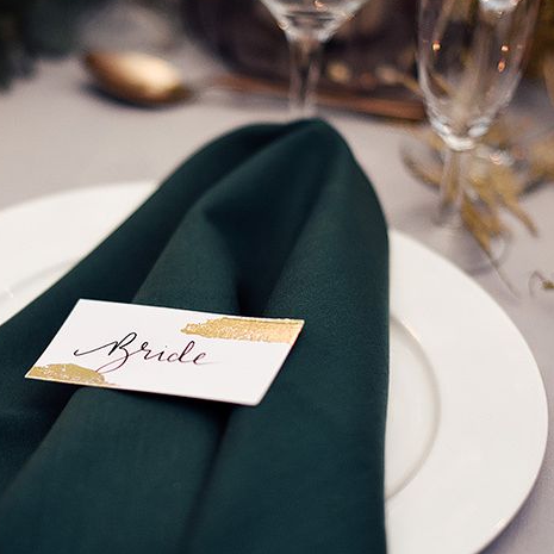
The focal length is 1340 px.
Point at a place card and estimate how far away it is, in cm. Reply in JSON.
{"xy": [168, 352], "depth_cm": 46.2}
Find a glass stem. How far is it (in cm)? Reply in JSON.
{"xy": [304, 72], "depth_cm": 64.7}
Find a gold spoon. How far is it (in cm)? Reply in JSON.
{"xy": [174, 89], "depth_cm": 71.1}
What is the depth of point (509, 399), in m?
0.483
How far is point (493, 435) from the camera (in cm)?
46.9
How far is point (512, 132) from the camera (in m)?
0.711
